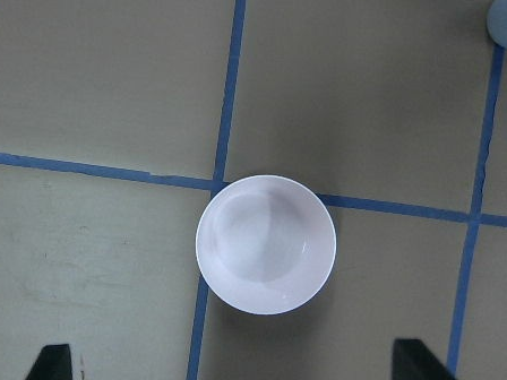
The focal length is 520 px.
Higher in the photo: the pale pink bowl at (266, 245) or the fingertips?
the pale pink bowl at (266, 245)

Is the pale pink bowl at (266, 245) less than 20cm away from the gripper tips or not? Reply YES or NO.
NO

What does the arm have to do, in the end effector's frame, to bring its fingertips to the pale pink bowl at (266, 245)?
6.1cm to the right, then 5.3cm down, then 32.3cm forward

